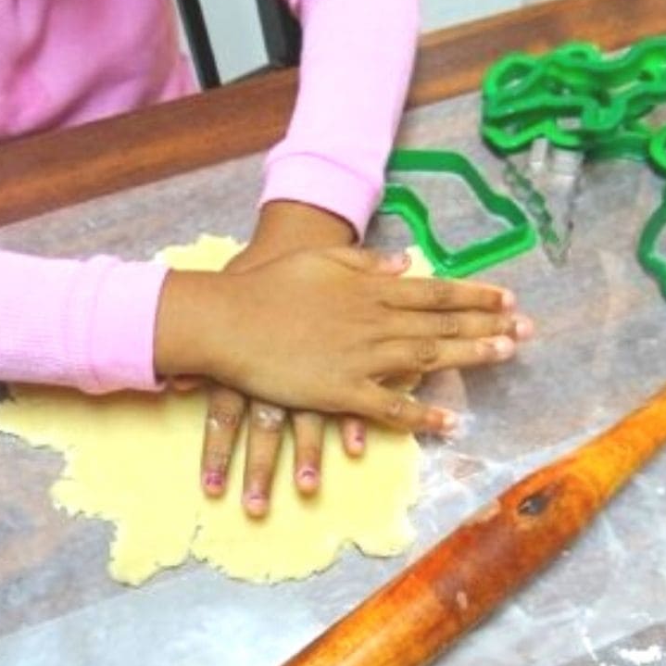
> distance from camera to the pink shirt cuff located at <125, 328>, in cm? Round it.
64
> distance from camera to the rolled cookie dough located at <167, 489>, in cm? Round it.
64
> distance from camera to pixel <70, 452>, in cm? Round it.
65
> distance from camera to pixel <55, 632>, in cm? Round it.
61
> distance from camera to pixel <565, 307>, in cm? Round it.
69
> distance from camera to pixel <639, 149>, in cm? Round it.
74
